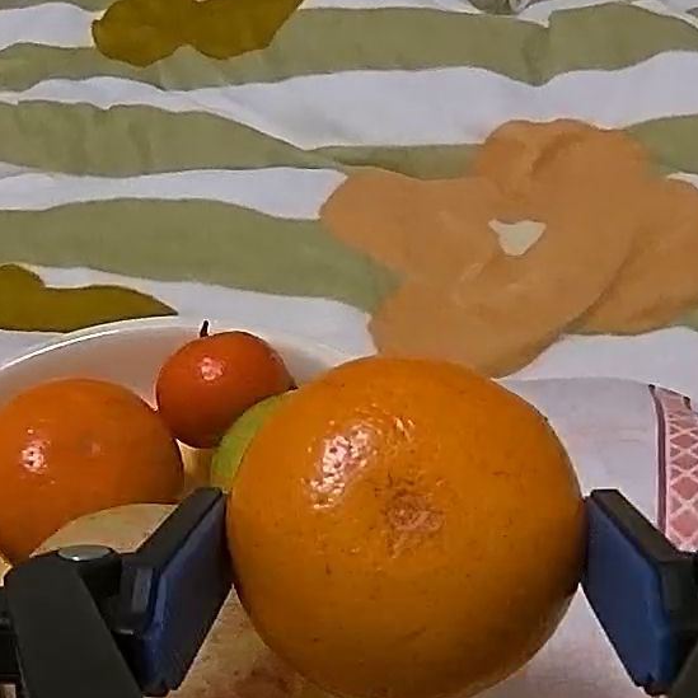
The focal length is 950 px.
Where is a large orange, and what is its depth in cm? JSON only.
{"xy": [402, 501], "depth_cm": 12.4}
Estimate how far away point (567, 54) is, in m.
0.764
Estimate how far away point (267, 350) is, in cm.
28.0
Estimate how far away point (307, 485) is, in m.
0.128
